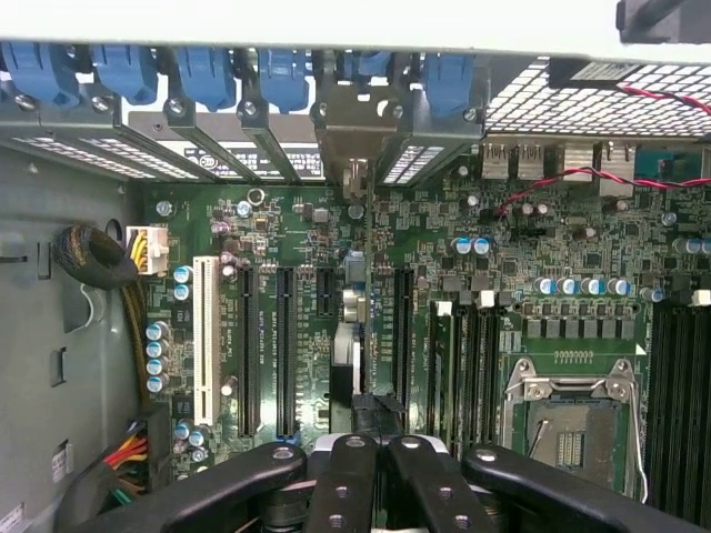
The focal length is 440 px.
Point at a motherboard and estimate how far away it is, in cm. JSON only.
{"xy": [500, 322], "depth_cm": 23.4}
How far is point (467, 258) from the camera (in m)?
0.233
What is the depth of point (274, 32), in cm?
7.9
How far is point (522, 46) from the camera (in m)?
0.081
